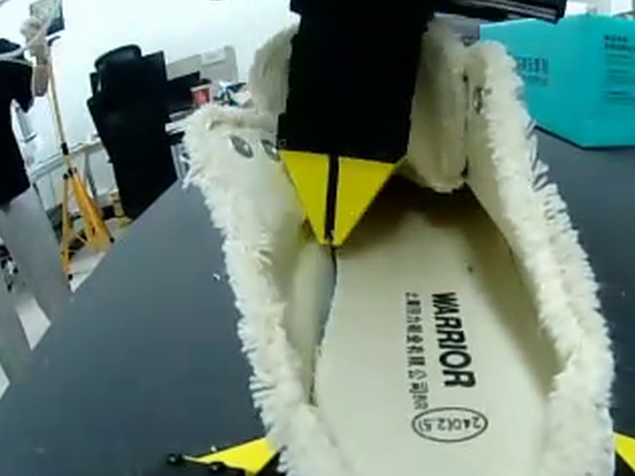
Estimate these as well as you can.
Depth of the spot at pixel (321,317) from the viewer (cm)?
About 12.2 cm from the camera.
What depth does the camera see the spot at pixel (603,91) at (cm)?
Estimated at 33.8 cm.
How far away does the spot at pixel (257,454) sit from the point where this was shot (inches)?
That's 3.5 in.
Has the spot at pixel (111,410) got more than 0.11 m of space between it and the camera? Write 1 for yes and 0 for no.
1
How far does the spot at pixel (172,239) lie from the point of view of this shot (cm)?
32.3 cm from the camera.
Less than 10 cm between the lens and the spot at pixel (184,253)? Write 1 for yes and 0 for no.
0
